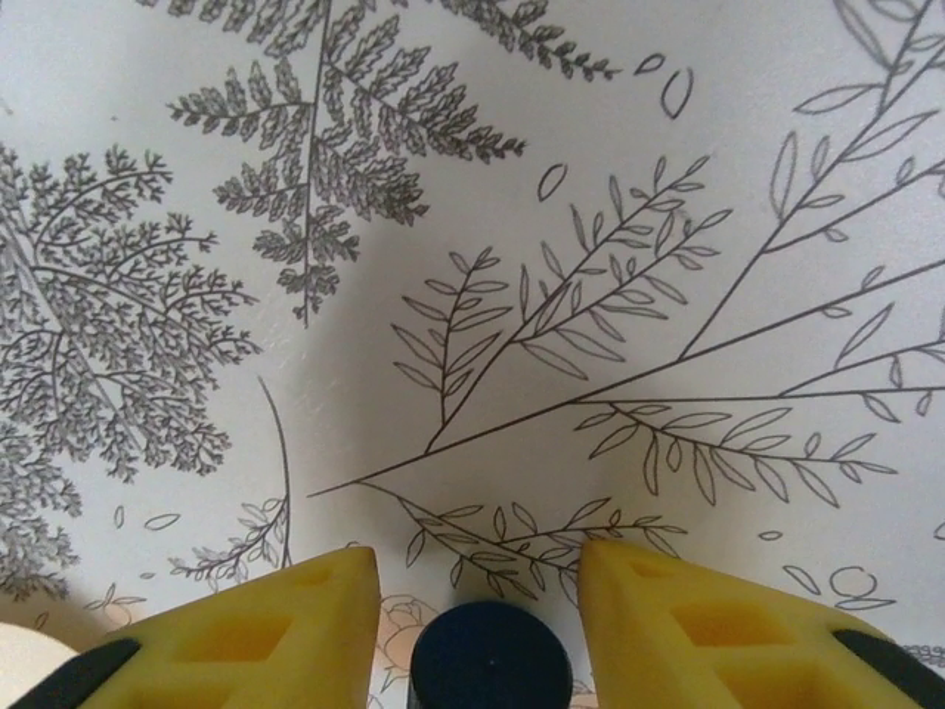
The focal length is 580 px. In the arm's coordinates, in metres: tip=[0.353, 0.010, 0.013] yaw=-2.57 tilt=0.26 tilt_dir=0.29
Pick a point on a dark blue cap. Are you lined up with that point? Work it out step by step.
Dark blue cap: at (490, 656)
Where the gripper would land: (487, 562)
Error right in the picture ≈ 0.004 m
Error up in the picture ≈ -0.007 m
Picture right, in the arm's axes = (cos(yaw), sin(yaw)) = (cos(-2.57), sin(-2.57)) = (-0.841, -0.541)
Picture up, in the arm's axes = (-sin(yaw), cos(yaw)) = (0.541, -0.841)
Move = error right × picture right + error up × picture up = 0.004 × (-0.841, -0.541) + (-0.007) × (0.541, -0.841) = (-0.007, 0.004) m
Goal = tip + move = (0.353, 0.010) + (-0.007, 0.004) = (0.346, 0.014) m
Length of the move = √((-0.007)² + 0.004²) = 0.008 m
Lined up (within 0.02 m)? 0.008 < 0.02, so yes
